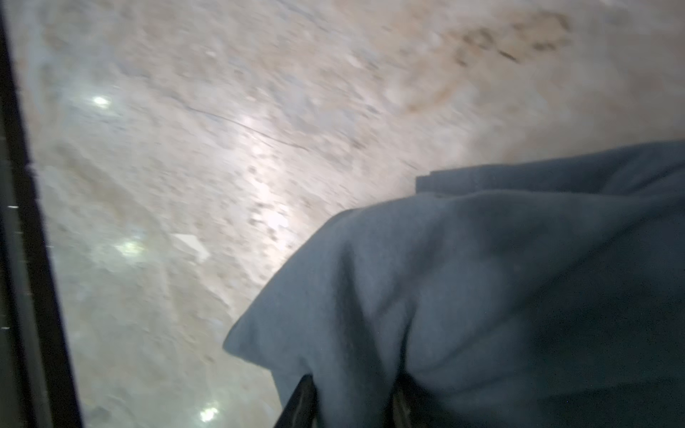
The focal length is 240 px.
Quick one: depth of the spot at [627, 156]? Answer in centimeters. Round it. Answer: About 9 centimeters.
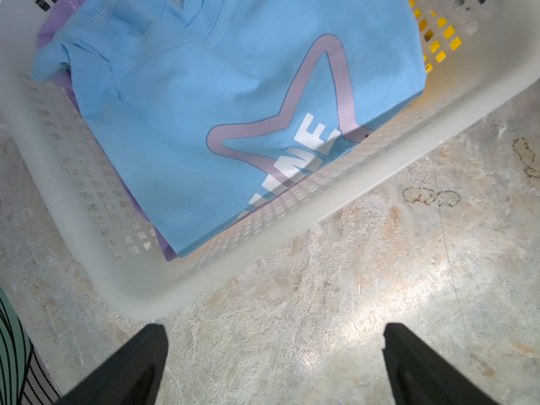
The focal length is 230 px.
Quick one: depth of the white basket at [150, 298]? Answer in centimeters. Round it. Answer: About 16 centimeters.
